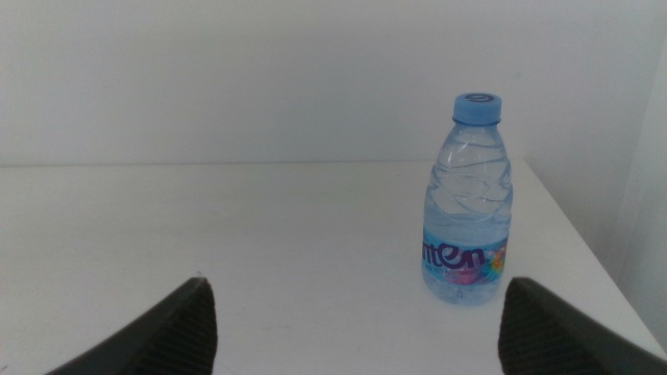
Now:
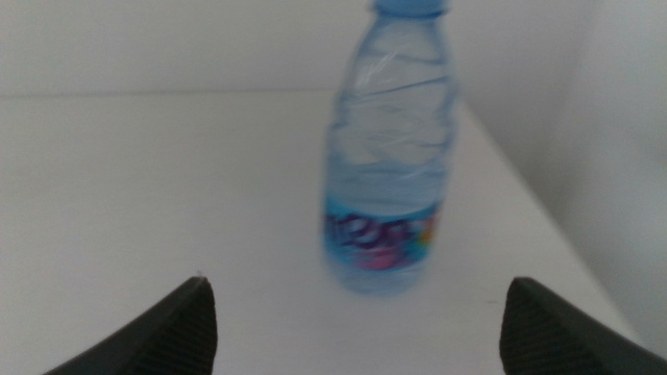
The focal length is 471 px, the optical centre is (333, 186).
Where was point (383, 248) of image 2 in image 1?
[465, 268]
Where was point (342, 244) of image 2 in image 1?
[436, 265]
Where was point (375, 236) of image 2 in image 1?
[459, 260]
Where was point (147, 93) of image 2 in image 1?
[286, 164]
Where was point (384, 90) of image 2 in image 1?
[462, 165]
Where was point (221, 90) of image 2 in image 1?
[339, 160]
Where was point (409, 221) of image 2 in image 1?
[483, 250]
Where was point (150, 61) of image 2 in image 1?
[290, 141]
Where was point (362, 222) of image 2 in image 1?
[450, 249]
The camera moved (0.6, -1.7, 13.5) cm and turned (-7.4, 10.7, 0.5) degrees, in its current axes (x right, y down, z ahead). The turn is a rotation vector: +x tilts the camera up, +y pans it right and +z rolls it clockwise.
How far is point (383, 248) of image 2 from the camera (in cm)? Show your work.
In image 1: (465, 268)
Lens distortion: small
With the camera's turn undone = (465, 268) rotated by (7.4, -10.7, -0.5) degrees = (373, 204)
Shift in y = 204 - 248 = -44 px
Pixels from centre = 204 - 186 = 18 px
Depth = (focal length * move down - pixels from centre * move ahead) / shift = (471 * (-1.7) - 18 * 13.5) / (-44) = (-800.7 - 243) / (-44) = -1043.7 / (-44) = 23.7 cm
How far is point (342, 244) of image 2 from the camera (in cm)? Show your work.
In image 1: (436, 265)
Lens distortion: small
With the camera's turn undone = (436, 265) rotated by (7.4, -10.7, -0.5) degrees = (346, 202)
Shift in y = 202 - 244 = -42 px
Pixels from centre = 202 - 186 = 16 px
Depth = (focal length * move down - pixels from centre * move ahead) / shift = (471 * (-1.7) - 16 * 13.5) / (-42) = (-800.7 - 216) / (-42) = -1016.7 / (-42) = 24.2 cm
